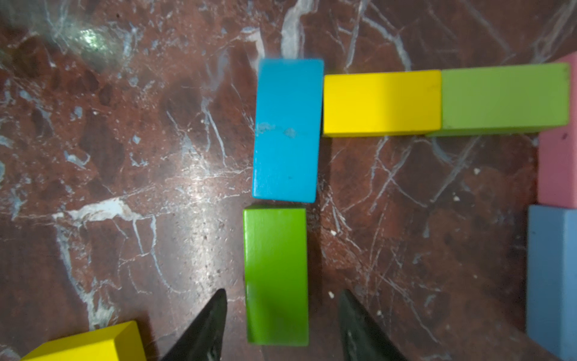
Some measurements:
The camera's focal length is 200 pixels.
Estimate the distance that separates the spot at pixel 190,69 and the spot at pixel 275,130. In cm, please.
Roughly 6.1 cm.
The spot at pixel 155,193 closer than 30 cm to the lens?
Yes
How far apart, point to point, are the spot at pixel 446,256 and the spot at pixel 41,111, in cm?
About 23.4 cm.
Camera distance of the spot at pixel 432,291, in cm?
Around 10.3 cm.
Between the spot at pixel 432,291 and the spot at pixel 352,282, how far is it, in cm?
About 3.9 cm.
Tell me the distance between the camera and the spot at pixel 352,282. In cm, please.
Its depth is about 10.6 cm.
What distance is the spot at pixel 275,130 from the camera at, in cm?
9.2 cm.
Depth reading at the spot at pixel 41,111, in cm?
I'd say 11.7 cm.
